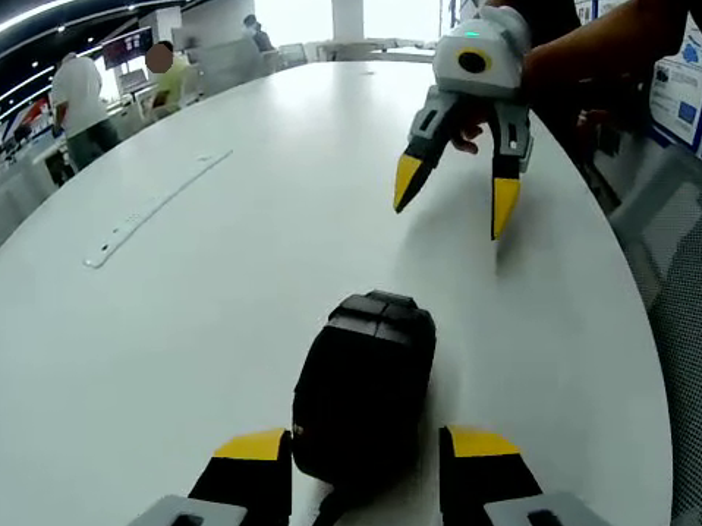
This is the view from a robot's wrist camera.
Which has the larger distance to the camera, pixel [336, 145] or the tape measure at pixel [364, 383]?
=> Pixel [336, 145].
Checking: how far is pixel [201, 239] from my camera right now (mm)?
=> Approx. 317 millimeters.
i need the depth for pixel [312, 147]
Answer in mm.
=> Approx. 472 millimeters.
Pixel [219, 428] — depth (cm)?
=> Approx. 16.7 centimeters.
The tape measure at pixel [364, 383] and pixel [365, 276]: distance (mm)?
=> Approx. 159 millimeters.
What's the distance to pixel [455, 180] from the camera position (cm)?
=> Approx. 35.6 centimeters.
